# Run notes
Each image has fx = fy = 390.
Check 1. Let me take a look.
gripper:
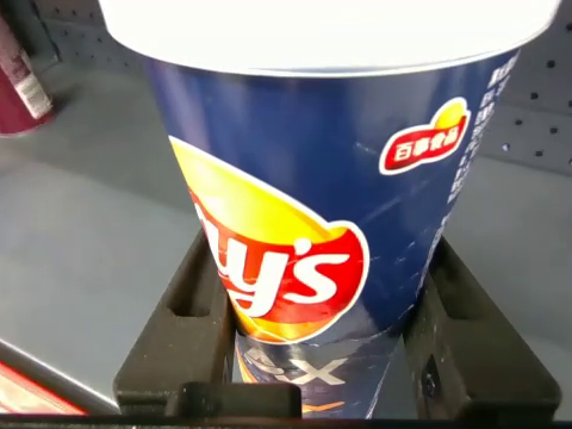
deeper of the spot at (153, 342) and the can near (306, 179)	the spot at (153, 342)
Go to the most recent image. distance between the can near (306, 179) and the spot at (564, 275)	28.5 cm
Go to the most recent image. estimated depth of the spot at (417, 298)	9.2 cm
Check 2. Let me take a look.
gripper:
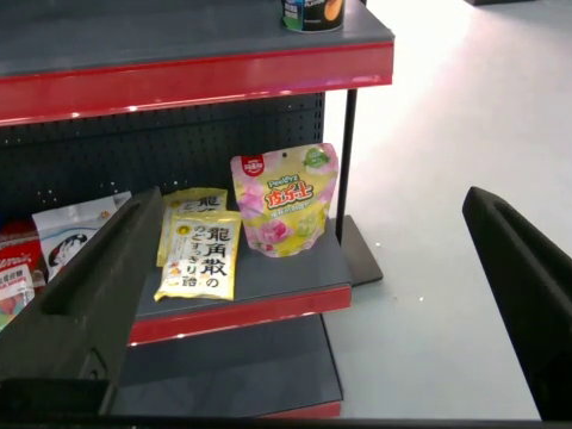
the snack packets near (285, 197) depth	65.4 cm
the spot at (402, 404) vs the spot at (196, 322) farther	the spot at (402, 404)
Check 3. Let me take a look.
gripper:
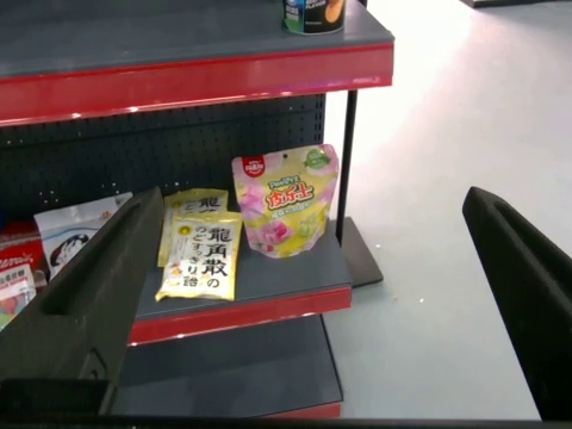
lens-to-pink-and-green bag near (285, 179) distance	63.9 cm
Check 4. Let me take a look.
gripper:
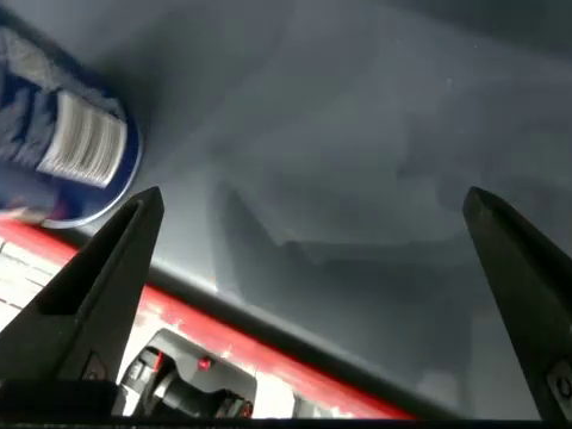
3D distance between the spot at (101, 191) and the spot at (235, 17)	9.5 cm
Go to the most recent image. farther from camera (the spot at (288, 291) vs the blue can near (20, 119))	the spot at (288, 291)
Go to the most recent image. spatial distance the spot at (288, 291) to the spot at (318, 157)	5.4 cm
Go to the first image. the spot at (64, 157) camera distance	36.0 cm
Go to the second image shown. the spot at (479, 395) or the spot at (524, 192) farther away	the spot at (524, 192)
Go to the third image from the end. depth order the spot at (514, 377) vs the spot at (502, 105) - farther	the spot at (502, 105)
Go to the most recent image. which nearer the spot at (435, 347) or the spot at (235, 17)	the spot at (435, 347)
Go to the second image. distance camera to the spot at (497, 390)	109.7 cm
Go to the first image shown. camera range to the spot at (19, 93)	35.8 cm
